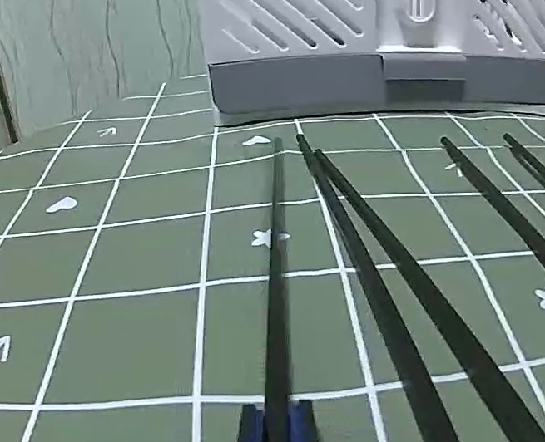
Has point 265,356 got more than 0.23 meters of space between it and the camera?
No
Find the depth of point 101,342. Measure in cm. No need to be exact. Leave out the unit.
15
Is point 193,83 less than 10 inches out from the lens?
No
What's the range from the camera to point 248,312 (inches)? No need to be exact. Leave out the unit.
6
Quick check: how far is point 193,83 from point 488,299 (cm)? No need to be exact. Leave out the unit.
32
